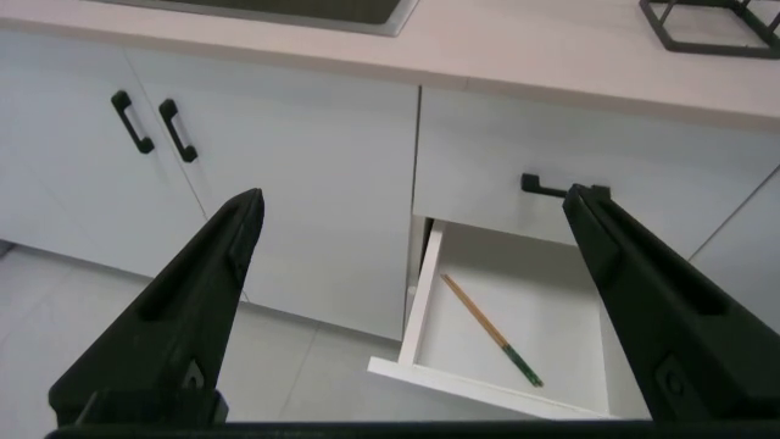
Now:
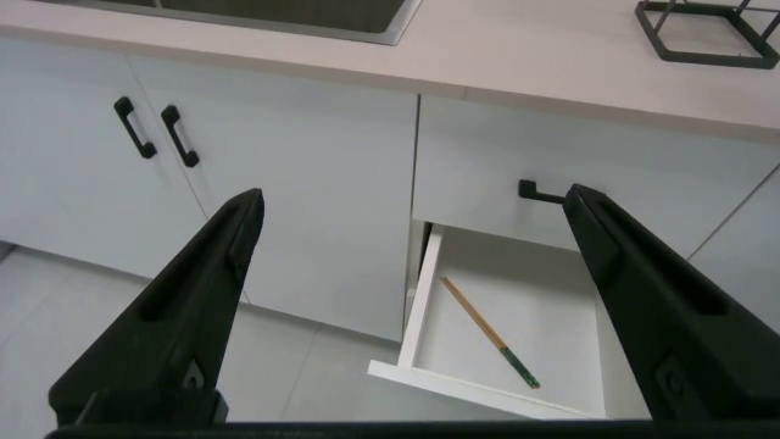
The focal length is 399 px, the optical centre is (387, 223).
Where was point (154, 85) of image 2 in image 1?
[151, 79]
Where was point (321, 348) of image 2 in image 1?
[321, 347]
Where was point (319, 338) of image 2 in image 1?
[320, 337]
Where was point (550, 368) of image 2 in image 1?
[553, 367]
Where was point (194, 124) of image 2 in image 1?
[192, 119]
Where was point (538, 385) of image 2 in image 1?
[540, 384]
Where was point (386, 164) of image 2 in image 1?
[387, 158]
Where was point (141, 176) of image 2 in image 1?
[139, 173]
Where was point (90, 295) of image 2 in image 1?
[89, 294]
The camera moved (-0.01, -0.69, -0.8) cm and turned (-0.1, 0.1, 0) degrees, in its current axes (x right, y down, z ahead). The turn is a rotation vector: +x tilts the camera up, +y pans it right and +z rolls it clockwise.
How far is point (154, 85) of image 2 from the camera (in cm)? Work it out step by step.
In image 1: (151, 79)
Lens distortion: small
With the camera's turn undone = (151, 79) rotated by (0.1, -0.1, 0) degrees = (150, 78)
Parallax in y = 78 − 85 = -7 px, too small to triangulate
Estimated depth ≈ 54.3 cm
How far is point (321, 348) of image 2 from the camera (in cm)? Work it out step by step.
In image 1: (321, 347)
Lens distortion: small
With the camera's turn undone = (321, 347) rotated by (0.1, -0.1, 0) degrees = (320, 346)
Parallax in y = 346 − 348 = -2 px, too small to triangulate
Estimated depth ≈ 102.6 cm
